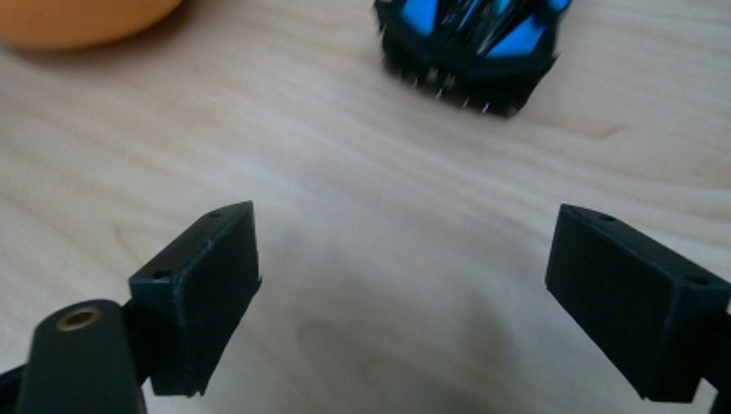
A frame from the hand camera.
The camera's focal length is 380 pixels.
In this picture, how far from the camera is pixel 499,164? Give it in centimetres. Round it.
Approx. 14 cm

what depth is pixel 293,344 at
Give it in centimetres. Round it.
Approx. 11 cm

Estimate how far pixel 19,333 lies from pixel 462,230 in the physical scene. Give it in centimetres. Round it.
Approx. 14 cm

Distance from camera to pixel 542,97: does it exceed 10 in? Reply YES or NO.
NO

